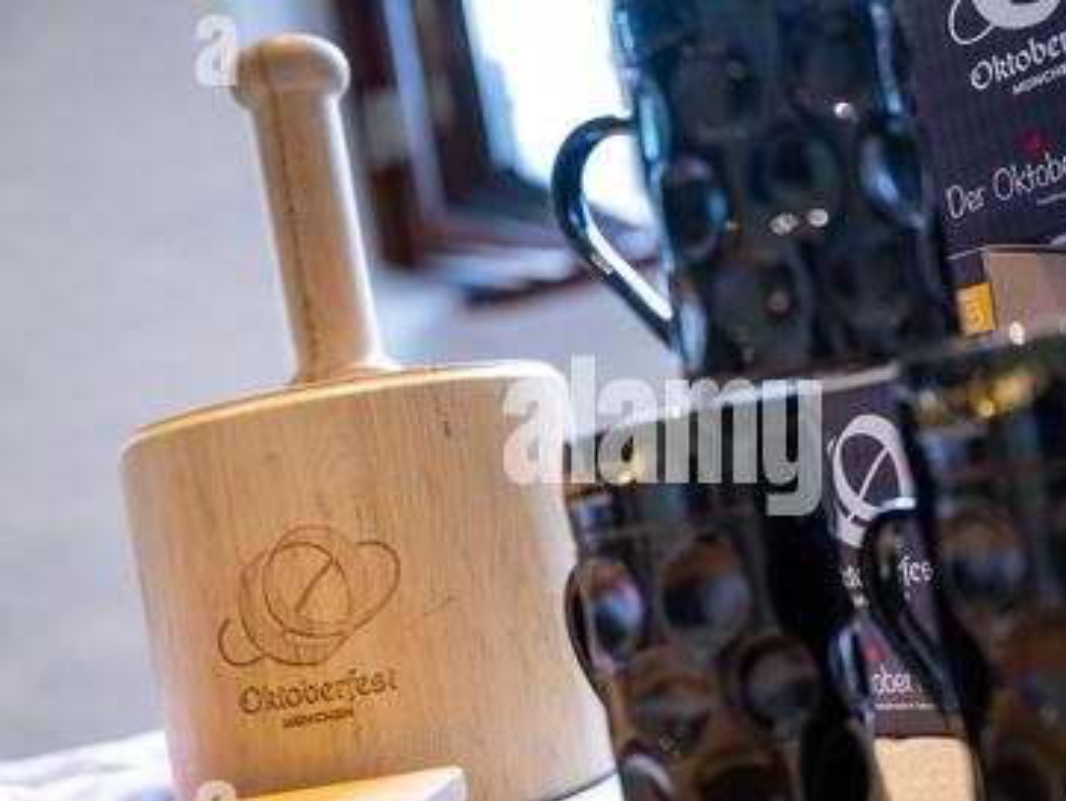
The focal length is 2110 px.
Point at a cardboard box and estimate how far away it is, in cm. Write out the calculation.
Location: (855, 510)
Edge pixels: (852, 375), (905, 737)
Size in the image = √((905 - 852)² + (737 - 375)²) = 366 px
Physical size ≈ 13.5 cm
Distance = focal length · physical size / size in the image = 2110 · 13.5 / 366 = 77.8 cm
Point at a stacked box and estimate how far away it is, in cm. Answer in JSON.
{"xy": [1038, 287], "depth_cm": 74.8}
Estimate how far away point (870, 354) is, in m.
0.555
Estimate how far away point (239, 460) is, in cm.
69.3
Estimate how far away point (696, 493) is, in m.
0.572
